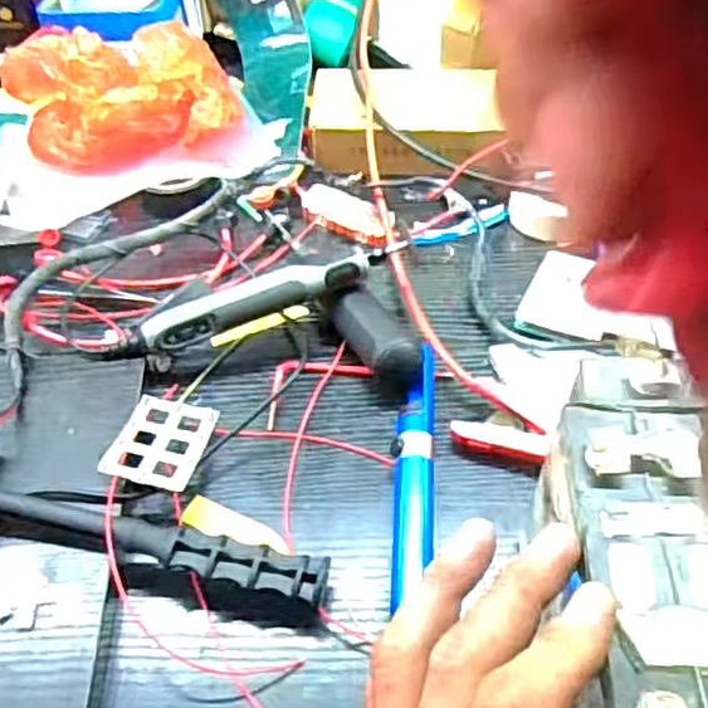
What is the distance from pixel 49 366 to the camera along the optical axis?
1.502 ft

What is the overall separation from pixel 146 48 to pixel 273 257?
0.617ft

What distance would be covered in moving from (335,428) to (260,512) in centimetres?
6.6

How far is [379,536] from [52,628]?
0.159m

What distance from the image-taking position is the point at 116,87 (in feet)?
1.819

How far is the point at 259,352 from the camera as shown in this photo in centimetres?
49.8

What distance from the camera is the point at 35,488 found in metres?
0.403

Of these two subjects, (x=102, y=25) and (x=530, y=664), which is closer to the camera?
(x=530, y=664)

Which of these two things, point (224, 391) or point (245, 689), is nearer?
point (245, 689)

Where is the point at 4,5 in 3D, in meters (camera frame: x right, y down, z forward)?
(-0.281, -0.280, 0.640)

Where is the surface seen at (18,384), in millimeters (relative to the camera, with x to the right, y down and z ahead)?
(-188, 17, 443)

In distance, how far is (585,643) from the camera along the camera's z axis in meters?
0.244

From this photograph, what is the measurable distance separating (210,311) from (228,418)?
0.062 m

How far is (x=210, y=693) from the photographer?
34.6 cm

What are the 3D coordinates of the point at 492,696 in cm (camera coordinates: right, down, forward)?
(4.0, 10.0, 23.2)

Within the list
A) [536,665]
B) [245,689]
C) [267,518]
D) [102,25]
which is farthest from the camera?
[102,25]

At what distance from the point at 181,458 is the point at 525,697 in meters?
0.233

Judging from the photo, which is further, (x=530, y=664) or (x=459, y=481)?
(x=459, y=481)

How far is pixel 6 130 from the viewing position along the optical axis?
1.856 ft

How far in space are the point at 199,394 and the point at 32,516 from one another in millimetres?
121

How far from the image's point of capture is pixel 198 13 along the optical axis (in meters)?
0.681

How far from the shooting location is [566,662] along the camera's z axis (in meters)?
0.240

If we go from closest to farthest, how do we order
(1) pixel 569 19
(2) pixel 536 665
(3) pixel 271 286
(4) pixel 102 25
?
(1) pixel 569 19
(2) pixel 536 665
(3) pixel 271 286
(4) pixel 102 25
